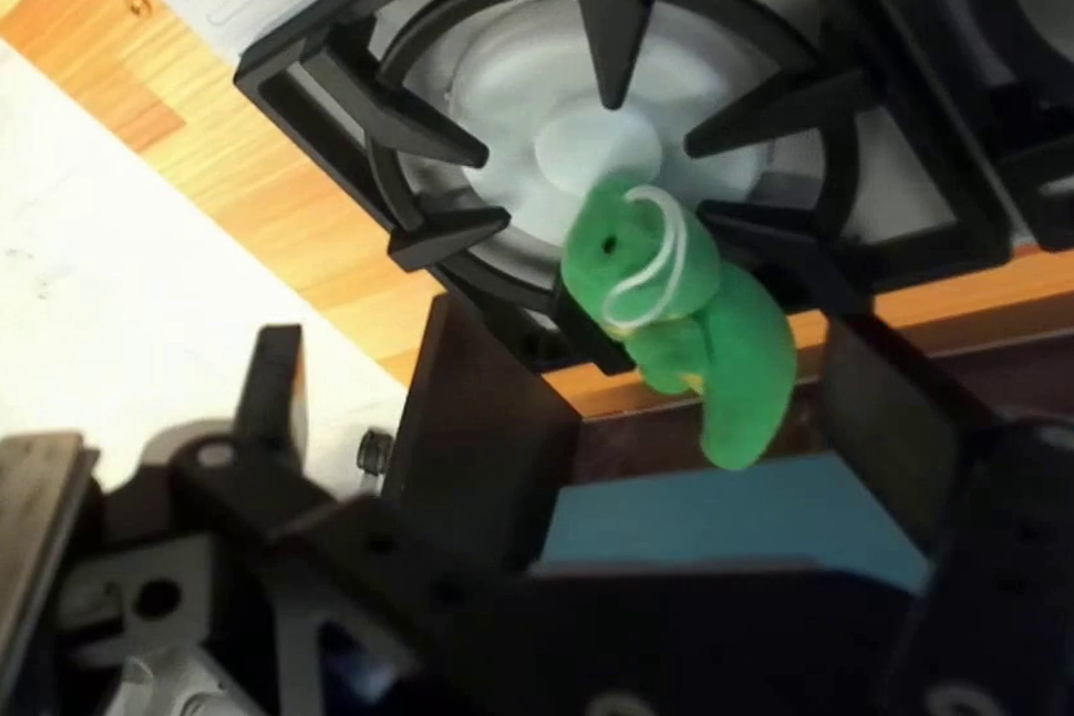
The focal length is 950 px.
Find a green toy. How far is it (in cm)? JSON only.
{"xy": [749, 354], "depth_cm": 21.0}
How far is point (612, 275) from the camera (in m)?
0.208
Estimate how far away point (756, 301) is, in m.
0.211
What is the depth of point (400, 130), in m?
0.226
